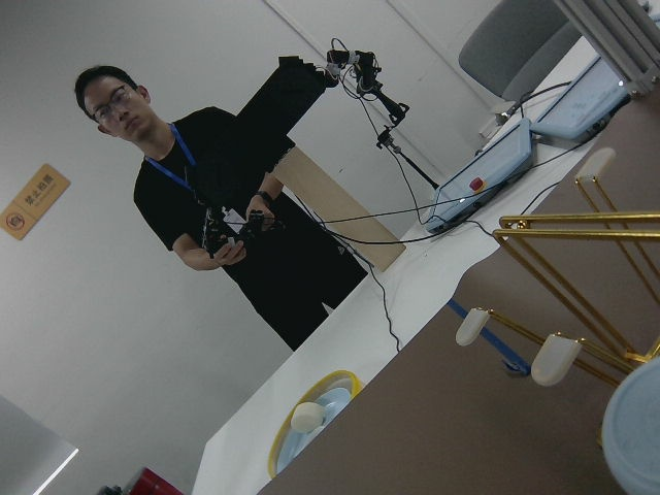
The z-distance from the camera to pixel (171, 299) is 255 centimeters.
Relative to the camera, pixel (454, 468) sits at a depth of 44 centimeters.
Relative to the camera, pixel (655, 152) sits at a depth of 57 centimeters.
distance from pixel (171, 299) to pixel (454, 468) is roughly 233 centimeters
